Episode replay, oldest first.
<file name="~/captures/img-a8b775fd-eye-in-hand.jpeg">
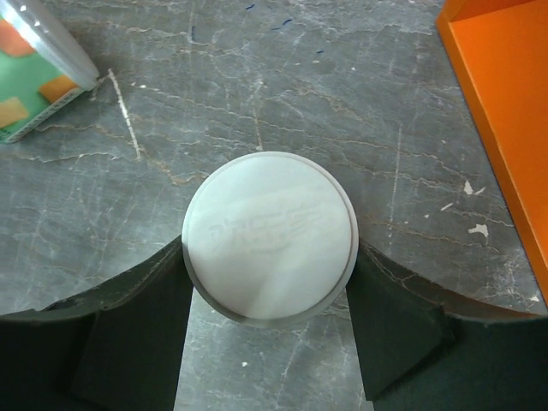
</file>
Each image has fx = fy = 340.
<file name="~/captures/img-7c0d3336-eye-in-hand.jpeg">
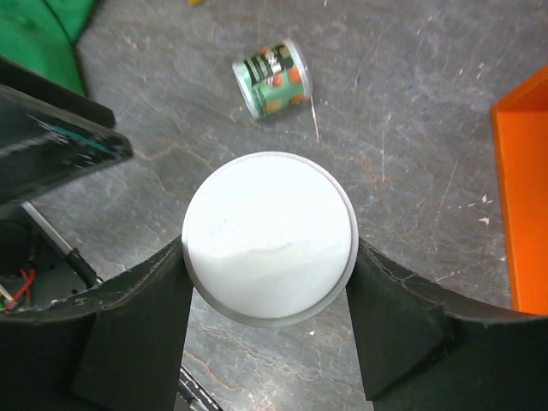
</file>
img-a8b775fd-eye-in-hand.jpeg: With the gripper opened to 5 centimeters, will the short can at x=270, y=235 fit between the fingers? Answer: no
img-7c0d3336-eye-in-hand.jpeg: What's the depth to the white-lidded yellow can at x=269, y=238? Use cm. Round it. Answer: Roughly 12 centimeters from the viewpoint.
